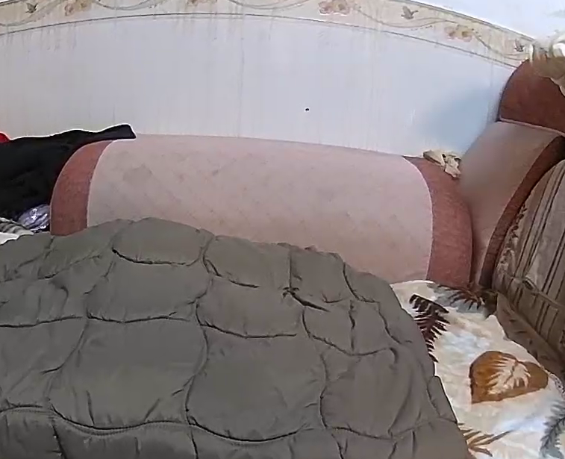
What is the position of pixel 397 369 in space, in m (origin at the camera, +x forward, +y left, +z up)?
(0.366, -0.099, -0.112)

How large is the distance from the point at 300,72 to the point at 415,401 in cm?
85.9

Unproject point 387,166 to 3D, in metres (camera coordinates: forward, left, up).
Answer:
(0.905, -0.211, 0.134)

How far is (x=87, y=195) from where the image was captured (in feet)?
2.61

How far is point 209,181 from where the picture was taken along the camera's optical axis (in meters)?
0.81

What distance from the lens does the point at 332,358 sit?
367 mm

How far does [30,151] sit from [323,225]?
66.2 cm

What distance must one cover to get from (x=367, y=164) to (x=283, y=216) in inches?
8.60

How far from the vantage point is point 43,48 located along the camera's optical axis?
3.235ft

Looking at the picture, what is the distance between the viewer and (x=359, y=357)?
378mm

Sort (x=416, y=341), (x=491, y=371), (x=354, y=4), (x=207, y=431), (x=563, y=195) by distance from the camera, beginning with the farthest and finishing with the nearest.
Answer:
(x=354, y=4), (x=563, y=195), (x=491, y=371), (x=416, y=341), (x=207, y=431)

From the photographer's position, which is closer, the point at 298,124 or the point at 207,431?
the point at 207,431

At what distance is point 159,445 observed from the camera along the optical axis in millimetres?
263

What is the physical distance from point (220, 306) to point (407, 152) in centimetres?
82.1

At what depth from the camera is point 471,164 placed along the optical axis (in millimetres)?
980

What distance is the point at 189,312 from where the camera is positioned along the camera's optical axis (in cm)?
36.9

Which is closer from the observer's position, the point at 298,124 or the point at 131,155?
the point at 131,155

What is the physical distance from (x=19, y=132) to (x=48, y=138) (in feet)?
0.44

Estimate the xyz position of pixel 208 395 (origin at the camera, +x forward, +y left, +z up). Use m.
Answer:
(0.295, 0.050, -0.113)

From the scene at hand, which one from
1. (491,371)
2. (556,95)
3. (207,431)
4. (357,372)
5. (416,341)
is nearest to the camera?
(207,431)

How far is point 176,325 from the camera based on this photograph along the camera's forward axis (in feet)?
1.15

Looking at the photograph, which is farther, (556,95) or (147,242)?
(556,95)

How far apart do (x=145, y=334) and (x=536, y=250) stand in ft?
2.15
